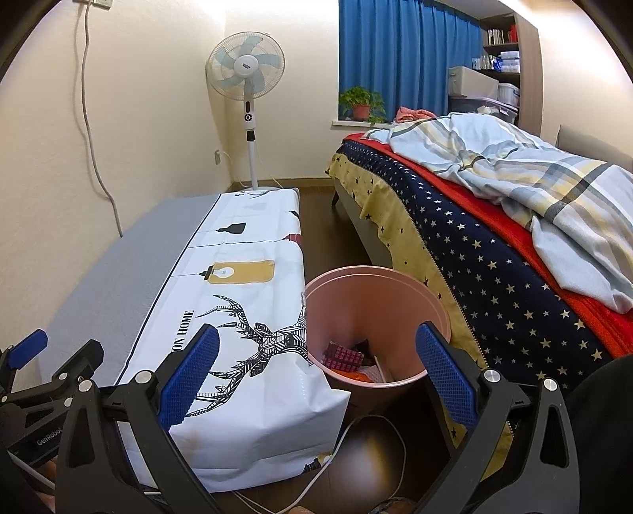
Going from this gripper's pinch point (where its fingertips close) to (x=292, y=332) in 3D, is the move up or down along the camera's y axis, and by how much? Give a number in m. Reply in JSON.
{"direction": "down", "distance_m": 0.048}

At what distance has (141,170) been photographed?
0.569 m

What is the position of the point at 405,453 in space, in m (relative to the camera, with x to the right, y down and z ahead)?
(0.184, 0.398, 0.356)

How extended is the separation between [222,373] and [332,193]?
5.166ft

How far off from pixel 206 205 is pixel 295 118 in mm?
1144

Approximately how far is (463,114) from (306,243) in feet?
2.904

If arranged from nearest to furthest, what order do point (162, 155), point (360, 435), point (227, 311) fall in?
point (227, 311) → point (360, 435) → point (162, 155)

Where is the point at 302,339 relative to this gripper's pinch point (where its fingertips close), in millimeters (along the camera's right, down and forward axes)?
(-17, 55, 140)

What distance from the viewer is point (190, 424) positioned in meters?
0.176

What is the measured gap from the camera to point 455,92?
5.501ft

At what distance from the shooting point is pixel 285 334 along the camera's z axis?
0.268m

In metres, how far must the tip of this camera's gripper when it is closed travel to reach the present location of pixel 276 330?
0.165

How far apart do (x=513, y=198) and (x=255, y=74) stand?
136.6cm

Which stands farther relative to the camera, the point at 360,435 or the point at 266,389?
the point at 360,435

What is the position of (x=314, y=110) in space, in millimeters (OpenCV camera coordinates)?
(-13, -1020, 1436)

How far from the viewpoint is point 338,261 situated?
3.460ft

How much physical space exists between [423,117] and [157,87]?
176.9 cm

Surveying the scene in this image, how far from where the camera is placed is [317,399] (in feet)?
0.709

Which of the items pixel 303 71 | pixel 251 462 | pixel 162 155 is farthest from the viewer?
pixel 303 71

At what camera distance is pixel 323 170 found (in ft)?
5.552

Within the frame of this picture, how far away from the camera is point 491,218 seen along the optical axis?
0.279 m

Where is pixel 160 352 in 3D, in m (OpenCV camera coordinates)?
(-0.197, 0.118, 0.247)

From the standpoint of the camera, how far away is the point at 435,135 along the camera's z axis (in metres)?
0.580

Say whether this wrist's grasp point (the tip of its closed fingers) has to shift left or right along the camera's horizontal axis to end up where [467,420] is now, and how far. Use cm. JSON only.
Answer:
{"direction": "right", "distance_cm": 4.9}

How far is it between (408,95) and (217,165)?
1.901 meters

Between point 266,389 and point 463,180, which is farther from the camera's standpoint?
point 463,180

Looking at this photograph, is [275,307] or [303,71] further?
[303,71]
